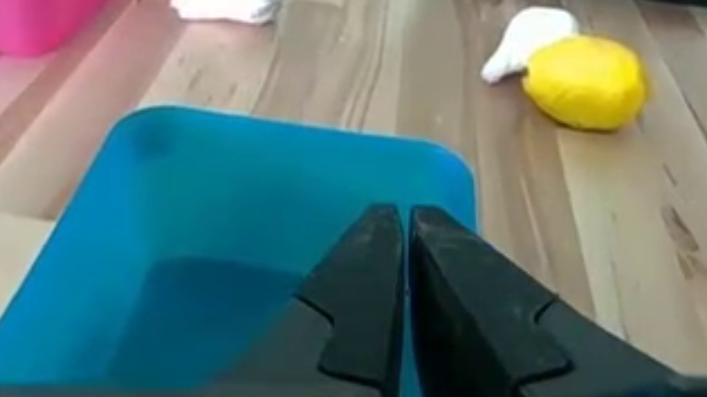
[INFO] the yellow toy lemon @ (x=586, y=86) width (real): 6.3 centimeters.
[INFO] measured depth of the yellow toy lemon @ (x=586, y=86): 38.6 centimeters.
